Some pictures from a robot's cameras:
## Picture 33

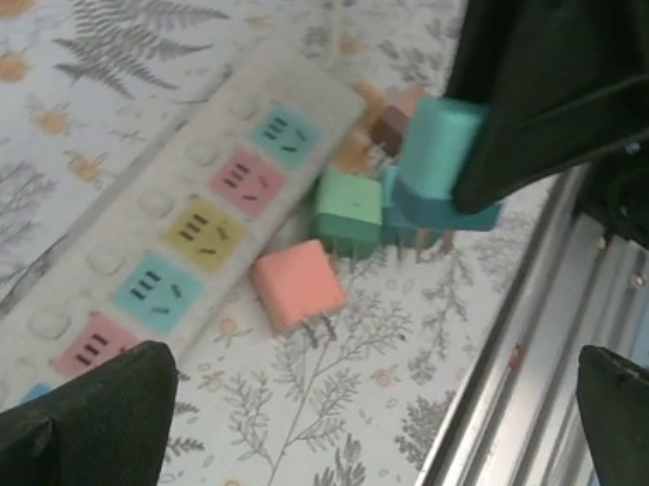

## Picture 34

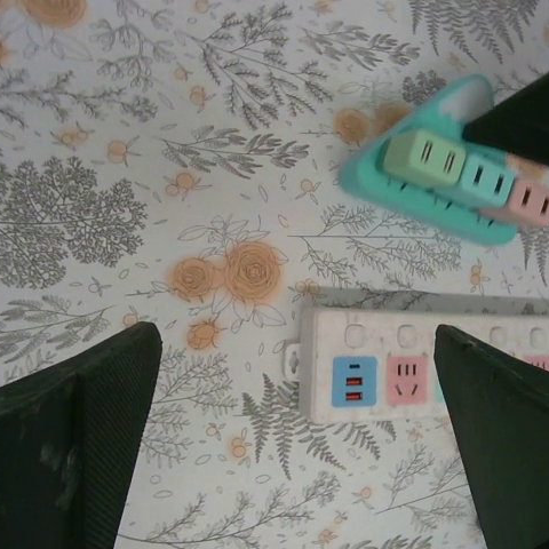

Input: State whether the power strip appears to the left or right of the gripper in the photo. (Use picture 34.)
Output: right
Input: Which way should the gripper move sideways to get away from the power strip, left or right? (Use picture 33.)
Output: right
